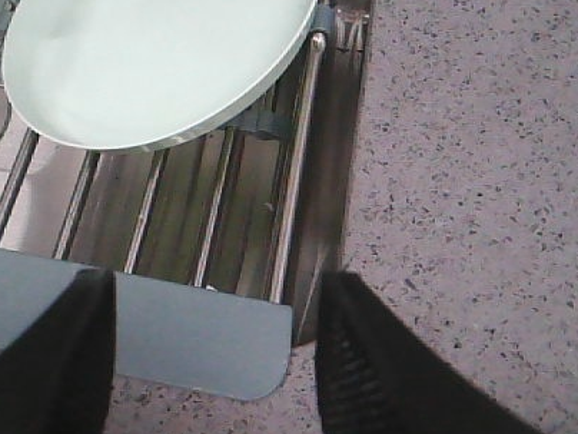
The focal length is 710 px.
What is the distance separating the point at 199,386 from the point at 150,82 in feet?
0.56

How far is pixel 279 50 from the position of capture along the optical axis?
336 millimetres

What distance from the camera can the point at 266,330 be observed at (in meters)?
0.26

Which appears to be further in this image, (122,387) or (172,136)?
(172,136)

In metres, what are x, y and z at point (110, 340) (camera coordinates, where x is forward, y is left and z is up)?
(0.111, 0.028, -0.019)

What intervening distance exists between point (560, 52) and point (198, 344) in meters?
0.21

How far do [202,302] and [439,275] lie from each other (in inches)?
3.61

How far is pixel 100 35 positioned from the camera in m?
0.38

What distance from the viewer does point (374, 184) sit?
29.7 cm

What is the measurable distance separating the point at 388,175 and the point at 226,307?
0.09 metres

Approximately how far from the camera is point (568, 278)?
28.5 cm

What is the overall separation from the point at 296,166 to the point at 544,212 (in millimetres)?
102

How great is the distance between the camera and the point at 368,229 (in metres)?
0.29

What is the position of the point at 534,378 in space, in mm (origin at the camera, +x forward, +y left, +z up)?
(269, -86, -56)

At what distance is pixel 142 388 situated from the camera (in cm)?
25.4

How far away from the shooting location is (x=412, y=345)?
97mm

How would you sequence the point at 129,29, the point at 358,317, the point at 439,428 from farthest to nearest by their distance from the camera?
the point at 129,29, the point at 358,317, the point at 439,428

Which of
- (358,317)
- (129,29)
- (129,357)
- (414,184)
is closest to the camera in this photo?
(358,317)

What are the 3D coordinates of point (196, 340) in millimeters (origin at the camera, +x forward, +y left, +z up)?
(258, 33, -44)

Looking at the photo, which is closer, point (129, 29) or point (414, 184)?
point (414, 184)

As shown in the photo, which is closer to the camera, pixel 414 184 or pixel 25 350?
pixel 25 350

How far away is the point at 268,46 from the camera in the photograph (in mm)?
341

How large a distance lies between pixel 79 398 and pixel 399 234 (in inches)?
8.24
